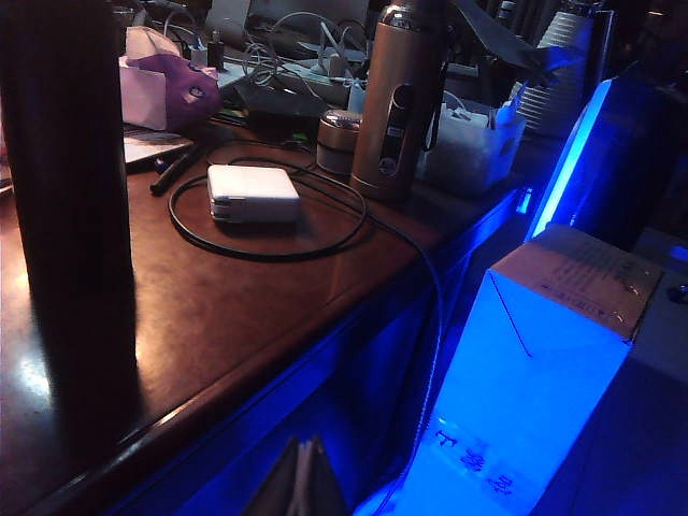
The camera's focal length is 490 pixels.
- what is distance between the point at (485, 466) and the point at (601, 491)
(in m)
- approx. 0.957 metres
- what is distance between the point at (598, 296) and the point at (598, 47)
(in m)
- approx. 0.773 metres
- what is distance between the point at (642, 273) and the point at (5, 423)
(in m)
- approx. 0.482 metres
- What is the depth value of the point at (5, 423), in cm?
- approx. 23.4 centimetres
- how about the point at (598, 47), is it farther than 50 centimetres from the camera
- yes
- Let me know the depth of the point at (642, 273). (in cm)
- approx. 44.4 centimetres
